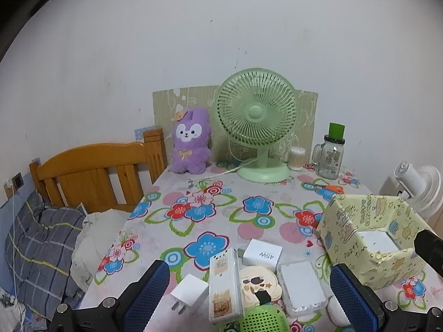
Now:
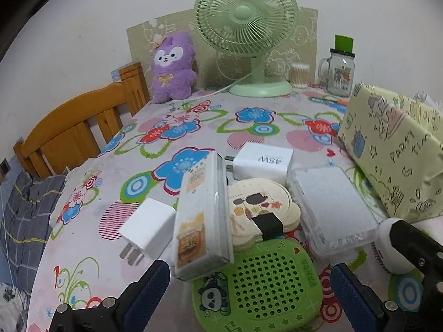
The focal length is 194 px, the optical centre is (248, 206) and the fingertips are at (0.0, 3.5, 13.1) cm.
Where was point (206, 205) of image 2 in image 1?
[231, 286]
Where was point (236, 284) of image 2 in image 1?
[244, 327]
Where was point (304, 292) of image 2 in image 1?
out of view
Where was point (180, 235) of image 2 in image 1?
[215, 301]
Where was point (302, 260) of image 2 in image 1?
[280, 317]
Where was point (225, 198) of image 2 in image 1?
[239, 280]
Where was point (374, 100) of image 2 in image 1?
[340, 214]
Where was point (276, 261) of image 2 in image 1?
[266, 316]
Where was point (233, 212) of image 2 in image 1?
[243, 288]
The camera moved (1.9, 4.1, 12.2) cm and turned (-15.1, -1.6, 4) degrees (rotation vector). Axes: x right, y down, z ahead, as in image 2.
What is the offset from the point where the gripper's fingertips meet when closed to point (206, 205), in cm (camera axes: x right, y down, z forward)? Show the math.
In image 1: (231, 286)
Lens distortion: small
Corrected for the turn = (231, 286) rotated by (15.1, 1.6, -4) degrees = (241, 232)
Parallax in x = 241 - 206 = 35 px
Pixels from centre = 241 - 248 = -7 px
Depth = (focal length * move right - pixels from centre * move ahead) / parallax = (194 * 1.9 - (-7) * 12.2) / 35 = (368.6 - (-85.4)) / 35 = 454 / 35 = 13.0 cm
Right of the camera = (x - centre x) * depth / focal length = (206 - 248) * 13.0 / 194 = -2.8 cm
Down from the camera = (y - centre y) * depth / focal length = (205 - 206) * 13.0 / 194 = -0.1 cm
From the fingertips = (right, down, depth) - fingertips = (-2.8, -0.1, 13.0) - (0.0, 3.5, 13.1) = (-2.8, -3.6, -0.1) cm
Would closing now pinch that exact spot? no
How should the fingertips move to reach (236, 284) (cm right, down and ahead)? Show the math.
In image 1: (244, 327)
Lens distortion: too large to triangulate
Depth by eye ≈ 12.7 cm
Right of the camera ≈ -0.9 cm
Down from the camera ≈ 5.4 cm
From the fingertips = (right, down, depth) - fingertips = (-0.9, 5.4, 12.7) - (0.0, 3.5, 13.1) = (-0.9, 1.9, -0.4) cm
Would closing now pinch that exact spot? maybe
